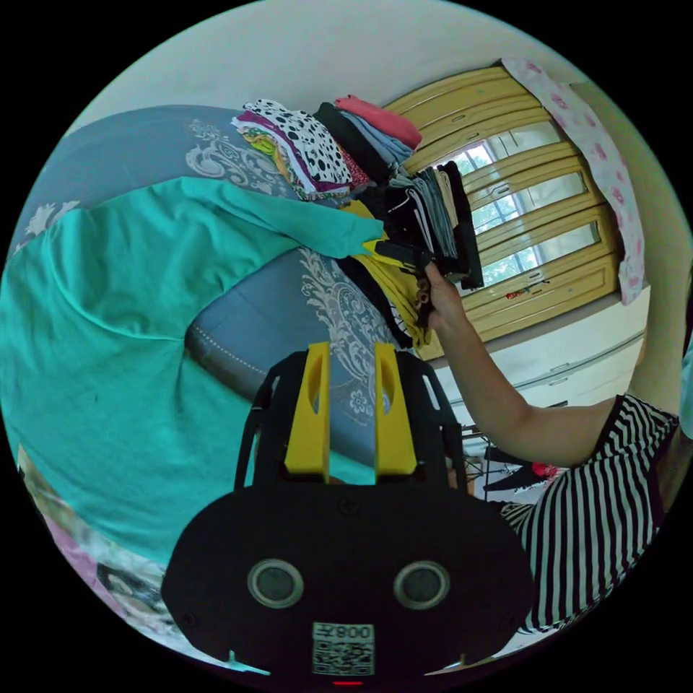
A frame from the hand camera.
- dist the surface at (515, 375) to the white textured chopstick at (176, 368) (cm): no white textured chopstick visible
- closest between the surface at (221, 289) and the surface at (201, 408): surface at (201, 408)
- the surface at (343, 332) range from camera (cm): 47.9
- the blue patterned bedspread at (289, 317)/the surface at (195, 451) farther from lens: blue patterned bedspread at (289, 317)
